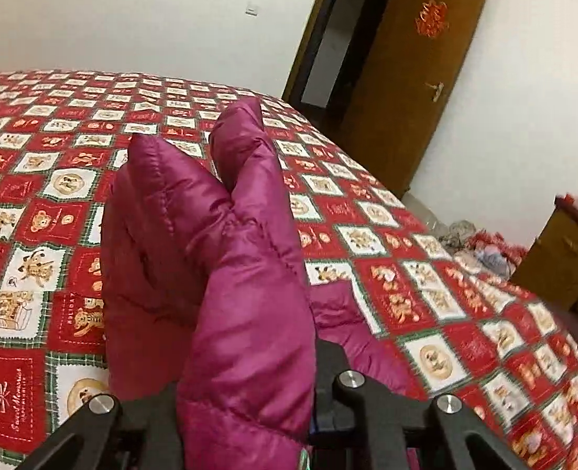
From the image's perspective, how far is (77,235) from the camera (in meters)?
0.33

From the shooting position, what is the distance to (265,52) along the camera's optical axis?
80.44 inches

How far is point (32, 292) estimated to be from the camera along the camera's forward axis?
246 mm

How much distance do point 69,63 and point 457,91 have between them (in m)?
2.64

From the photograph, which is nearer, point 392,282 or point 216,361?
point 216,361

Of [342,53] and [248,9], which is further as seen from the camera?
[342,53]

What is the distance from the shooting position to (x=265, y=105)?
44.40 inches

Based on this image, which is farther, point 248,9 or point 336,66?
point 336,66

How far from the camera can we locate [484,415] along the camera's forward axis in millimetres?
300

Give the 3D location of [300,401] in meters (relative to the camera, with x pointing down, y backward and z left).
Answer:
(0.040, -0.071, -0.003)

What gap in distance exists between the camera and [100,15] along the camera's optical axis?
138.3 centimetres

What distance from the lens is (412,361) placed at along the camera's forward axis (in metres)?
0.35

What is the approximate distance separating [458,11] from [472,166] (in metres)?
1.17

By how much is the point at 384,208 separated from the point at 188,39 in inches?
72.37

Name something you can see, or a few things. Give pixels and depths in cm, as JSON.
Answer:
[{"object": "open wooden door", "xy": [415, 75], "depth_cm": 214.1}]

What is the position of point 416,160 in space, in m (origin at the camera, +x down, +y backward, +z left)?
(-0.553, -2.258, -0.968)

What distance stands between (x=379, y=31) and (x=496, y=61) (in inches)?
46.56

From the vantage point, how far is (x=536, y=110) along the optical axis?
1.40 meters
